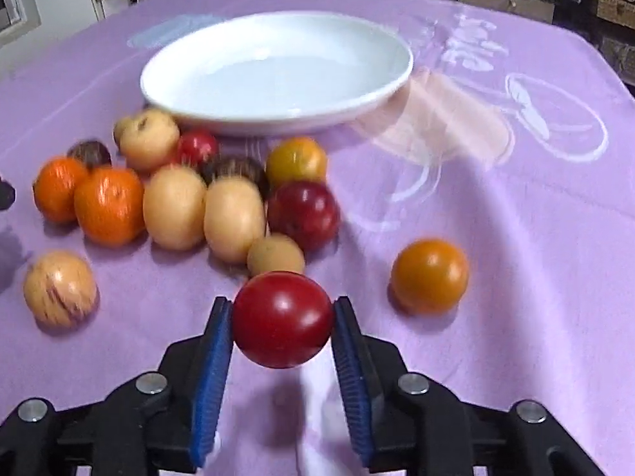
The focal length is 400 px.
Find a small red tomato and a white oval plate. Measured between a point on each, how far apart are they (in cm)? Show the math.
Small red tomato: pixel (283, 317), depth: about 10.7 cm
White oval plate: pixel (283, 73), depth: about 38.5 cm
Difference in the image plane: about 16.9 cm
Depth difference = 38.5 - 10.7 = 27.8 cm
Distance = sqrt(difference in the image plane^2 + depth difference^2) = sqrt(16.9^2 + 27.8^2) = 32.5 cm
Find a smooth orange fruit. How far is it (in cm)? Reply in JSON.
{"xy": [429, 270], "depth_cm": 17.4}
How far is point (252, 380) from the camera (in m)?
0.17
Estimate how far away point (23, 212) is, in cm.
27.5
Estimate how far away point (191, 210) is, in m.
0.22
